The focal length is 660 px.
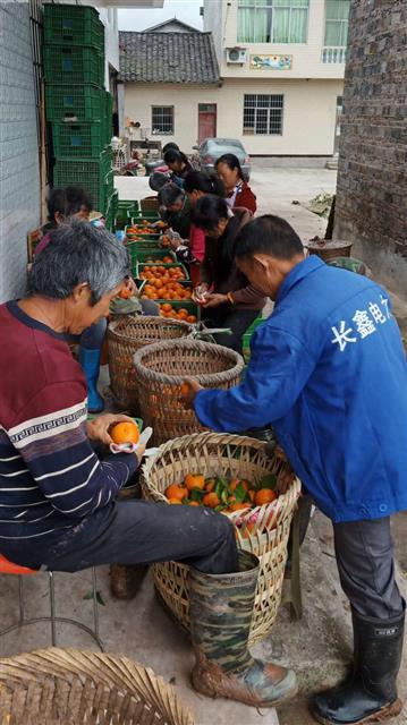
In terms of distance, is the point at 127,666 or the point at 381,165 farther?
the point at 381,165

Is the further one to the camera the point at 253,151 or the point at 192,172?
the point at 253,151

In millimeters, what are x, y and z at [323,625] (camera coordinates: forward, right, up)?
(2971, 538, -1181)

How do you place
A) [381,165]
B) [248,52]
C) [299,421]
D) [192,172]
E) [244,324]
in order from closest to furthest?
[299,421] < [244,324] < [192,172] < [381,165] < [248,52]

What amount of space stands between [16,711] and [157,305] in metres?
3.67

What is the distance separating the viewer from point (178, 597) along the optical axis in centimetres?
260

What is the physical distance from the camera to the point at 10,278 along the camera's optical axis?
5.19 meters

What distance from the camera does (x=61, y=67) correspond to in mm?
7199

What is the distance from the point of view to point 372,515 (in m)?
2.37

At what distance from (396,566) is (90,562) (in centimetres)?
205

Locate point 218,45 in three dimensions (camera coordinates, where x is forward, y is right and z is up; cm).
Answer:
(3047, 68, 1456)

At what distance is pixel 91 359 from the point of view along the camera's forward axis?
491 cm

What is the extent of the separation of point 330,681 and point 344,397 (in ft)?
4.13

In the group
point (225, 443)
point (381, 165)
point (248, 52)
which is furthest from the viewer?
point (248, 52)

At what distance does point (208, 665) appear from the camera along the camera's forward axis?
2.42m

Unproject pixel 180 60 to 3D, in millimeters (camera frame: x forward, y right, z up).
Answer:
(31531, -1078, 14363)

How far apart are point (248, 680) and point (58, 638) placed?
0.86 meters

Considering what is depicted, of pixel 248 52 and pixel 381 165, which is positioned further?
pixel 248 52

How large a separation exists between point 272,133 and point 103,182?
25050 millimetres

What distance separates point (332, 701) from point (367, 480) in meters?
0.92

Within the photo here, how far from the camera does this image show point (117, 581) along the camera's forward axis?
2979 mm

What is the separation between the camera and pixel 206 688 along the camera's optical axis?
246 cm

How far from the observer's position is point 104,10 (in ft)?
56.5
